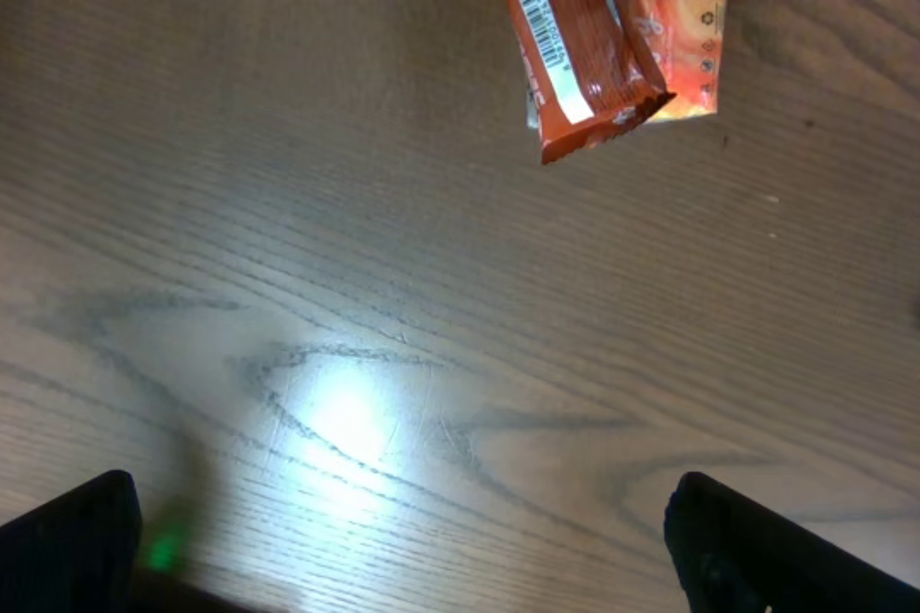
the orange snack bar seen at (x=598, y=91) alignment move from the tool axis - 7.0 cm to the right; 5.5 cm up
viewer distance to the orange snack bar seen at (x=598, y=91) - 19.4 cm
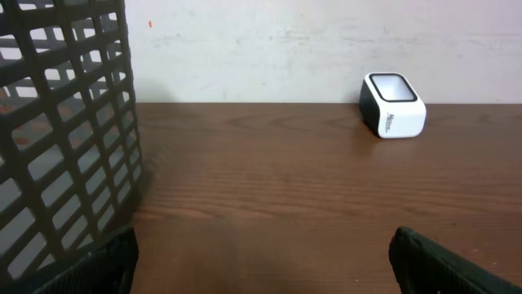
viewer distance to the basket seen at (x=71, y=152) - 19.2 cm
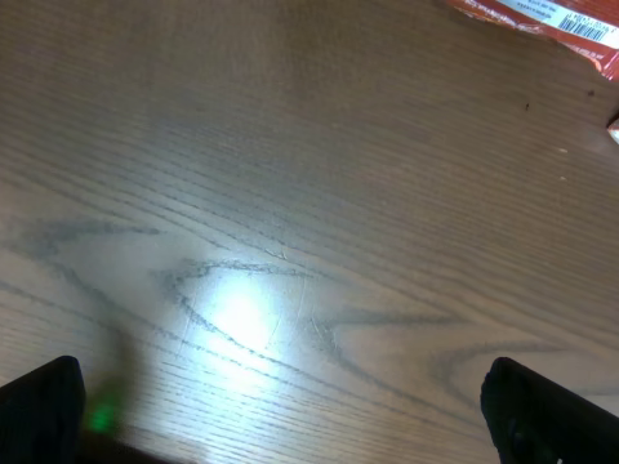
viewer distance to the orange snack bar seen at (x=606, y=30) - 22.3 cm
